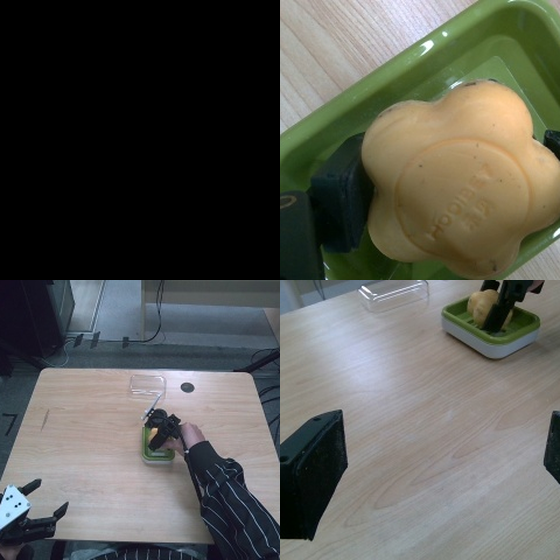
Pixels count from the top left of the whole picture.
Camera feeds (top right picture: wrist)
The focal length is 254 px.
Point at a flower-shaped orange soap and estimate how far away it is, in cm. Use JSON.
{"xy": [464, 180], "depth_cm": 6.0}
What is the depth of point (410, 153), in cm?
6.2
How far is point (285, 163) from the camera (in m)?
0.090
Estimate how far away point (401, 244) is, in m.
0.069
